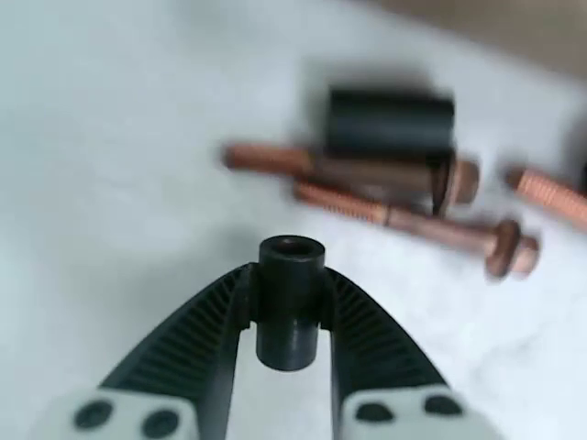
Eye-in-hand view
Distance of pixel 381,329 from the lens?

approx. 10 cm

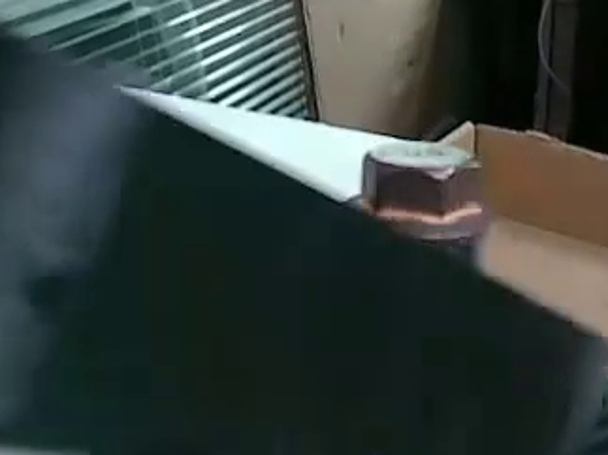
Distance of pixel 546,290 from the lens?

approx. 39 cm

